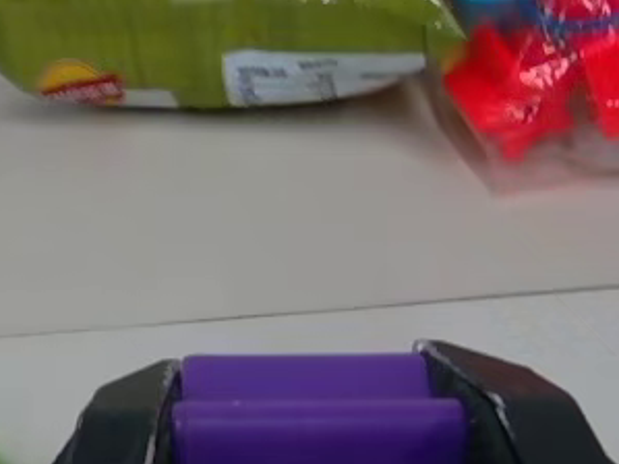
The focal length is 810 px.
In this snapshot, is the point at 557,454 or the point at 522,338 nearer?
the point at 557,454

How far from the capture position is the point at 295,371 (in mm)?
89

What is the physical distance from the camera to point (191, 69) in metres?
0.300

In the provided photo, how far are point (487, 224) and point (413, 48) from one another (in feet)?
0.223

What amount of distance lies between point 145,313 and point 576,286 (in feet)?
0.394

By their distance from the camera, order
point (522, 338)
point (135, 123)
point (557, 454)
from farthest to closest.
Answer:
point (135, 123) → point (522, 338) → point (557, 454)

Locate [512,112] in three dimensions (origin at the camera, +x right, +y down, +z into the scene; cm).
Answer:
(6.4, -3.7, 27.1)

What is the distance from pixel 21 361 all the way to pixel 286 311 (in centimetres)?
7.2

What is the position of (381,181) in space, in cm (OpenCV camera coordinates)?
(2.4, -1.7, 28.8)

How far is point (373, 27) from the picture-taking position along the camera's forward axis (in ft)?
0.930

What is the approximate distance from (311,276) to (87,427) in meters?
0.169

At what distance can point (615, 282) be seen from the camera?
235mm

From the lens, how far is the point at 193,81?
0.303m

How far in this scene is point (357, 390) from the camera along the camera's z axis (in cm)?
8.8

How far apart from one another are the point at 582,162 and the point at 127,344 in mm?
168

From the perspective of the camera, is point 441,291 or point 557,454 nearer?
point 557,454

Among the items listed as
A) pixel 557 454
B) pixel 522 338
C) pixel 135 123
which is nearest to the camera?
pixel 557 454

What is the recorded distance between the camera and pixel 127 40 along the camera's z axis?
0.968ft

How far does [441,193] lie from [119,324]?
120 millimetres

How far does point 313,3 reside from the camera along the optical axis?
0.928 ft

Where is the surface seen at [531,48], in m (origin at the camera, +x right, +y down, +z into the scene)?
(0.069, -0.057, 0.272)

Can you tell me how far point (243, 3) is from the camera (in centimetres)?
28.6
